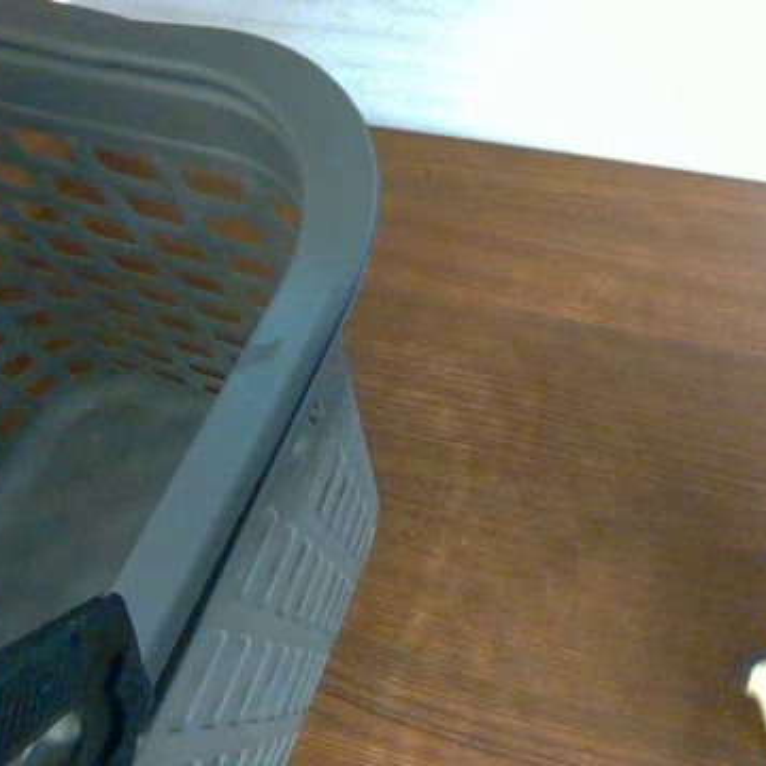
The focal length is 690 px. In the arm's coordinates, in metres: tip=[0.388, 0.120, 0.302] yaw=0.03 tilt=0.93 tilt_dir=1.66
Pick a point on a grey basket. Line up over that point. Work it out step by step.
Grey basket: at (88, 181)
Spot straight below the gripper: (519, 711)
Gap right in the image ≈ -0.159 m
Gap up in the image ≈ 0.177 m
Image right, in the arm's axes = (cos(yaw), sin(yaw)) = (cos(0.03), sin(0.03)) = (1.000, 0.030)
Image up, in the arm's axes = (-sin(yaw), cos(yaw)) = (-0.030, 1.000)
Move = gap right · image right + gap up · image up = -0.159 · (1.000, 0.030) + 0.177 · (-0.030, 1.000) = (-0.164, 0.172) m
Goal = tip + move = (0.388, 0.120) + (-0.164, 0.172) = (0.224, 0.292) m
Distance to move = √((-0.164)² + 0.172²) = 0.238 m
Already lined up (within 0.02 m)? 0.238 ≥ 0.02, so no
